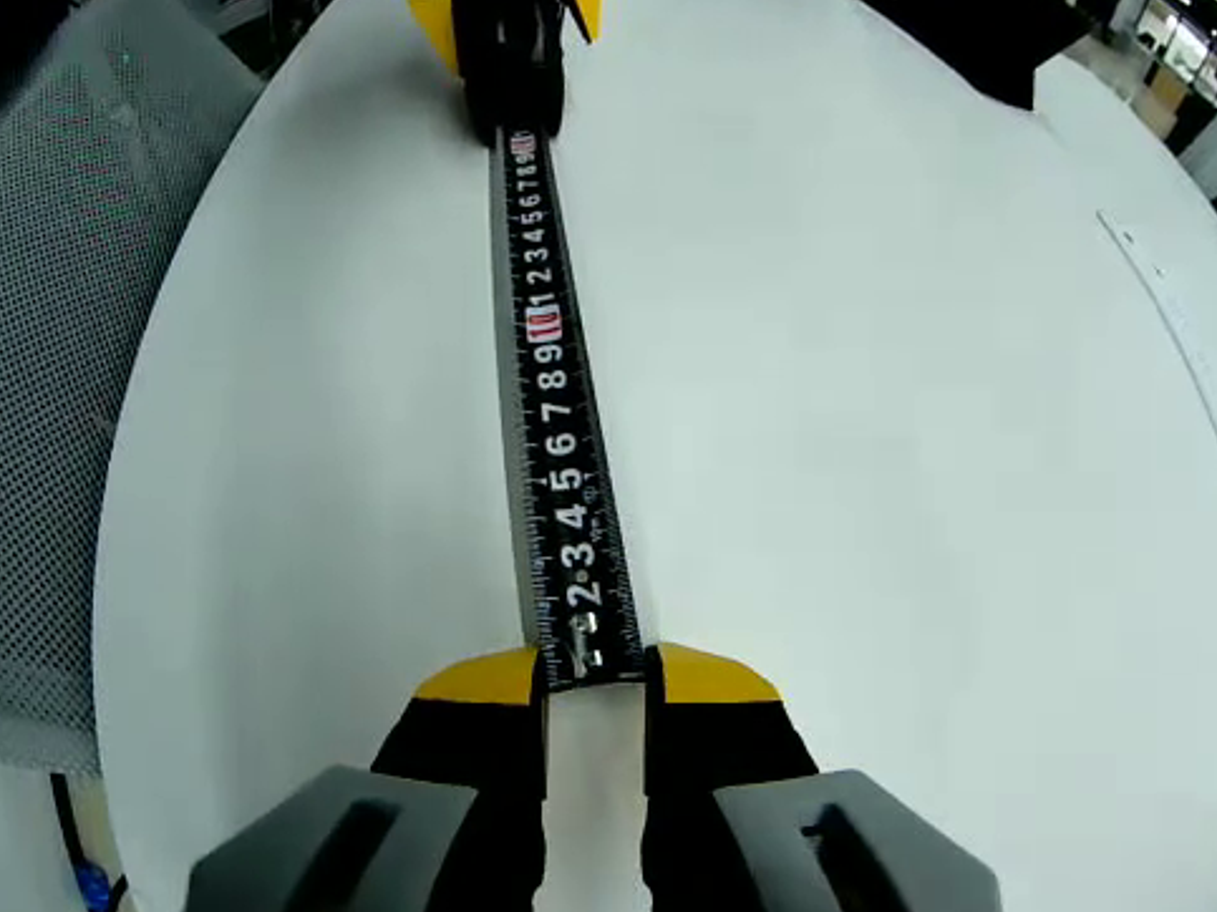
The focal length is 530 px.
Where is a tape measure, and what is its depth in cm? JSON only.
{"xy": [560, 490], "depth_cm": 13.7}
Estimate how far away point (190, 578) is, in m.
0.128
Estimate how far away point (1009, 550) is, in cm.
13.6
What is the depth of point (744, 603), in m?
0.133
